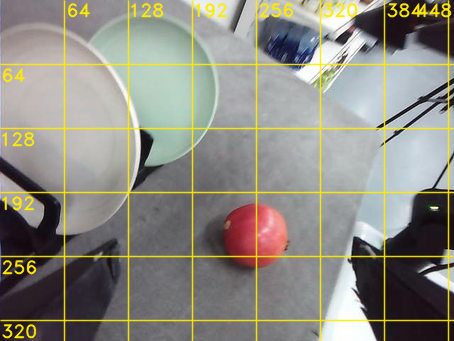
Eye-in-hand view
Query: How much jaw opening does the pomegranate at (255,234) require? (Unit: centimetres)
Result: 8 centimetres
